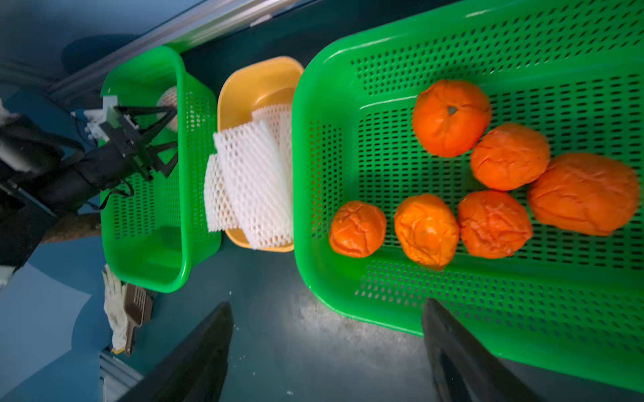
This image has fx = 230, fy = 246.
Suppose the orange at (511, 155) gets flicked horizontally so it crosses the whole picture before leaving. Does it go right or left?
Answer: left
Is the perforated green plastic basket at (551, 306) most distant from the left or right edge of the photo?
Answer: left
